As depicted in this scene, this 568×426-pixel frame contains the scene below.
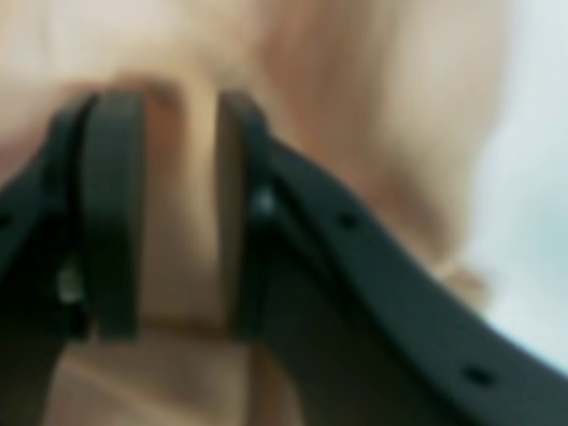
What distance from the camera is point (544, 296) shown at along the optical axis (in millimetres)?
156

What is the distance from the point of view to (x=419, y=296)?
0.074 m

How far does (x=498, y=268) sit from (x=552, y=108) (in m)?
0.041

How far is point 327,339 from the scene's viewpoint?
0.081 meters

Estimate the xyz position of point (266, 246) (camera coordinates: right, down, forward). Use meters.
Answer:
(-0.003, 0.005, 0.093)

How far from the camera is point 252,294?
9.8 cm

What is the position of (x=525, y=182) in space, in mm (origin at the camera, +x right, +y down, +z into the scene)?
(56, -8, 154)

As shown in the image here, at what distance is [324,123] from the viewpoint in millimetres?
124

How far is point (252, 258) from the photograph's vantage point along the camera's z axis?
3.71 inches

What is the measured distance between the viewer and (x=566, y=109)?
6.10 inches

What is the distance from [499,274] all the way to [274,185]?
0.268 ft

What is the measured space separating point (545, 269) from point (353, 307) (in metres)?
0.098

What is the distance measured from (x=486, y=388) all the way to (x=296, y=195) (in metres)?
0.038

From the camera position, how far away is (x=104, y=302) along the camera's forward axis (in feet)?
0.305

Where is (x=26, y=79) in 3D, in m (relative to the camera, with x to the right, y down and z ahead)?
(-0.056, -0.029, 0.118)

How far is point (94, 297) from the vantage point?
3.66 inches
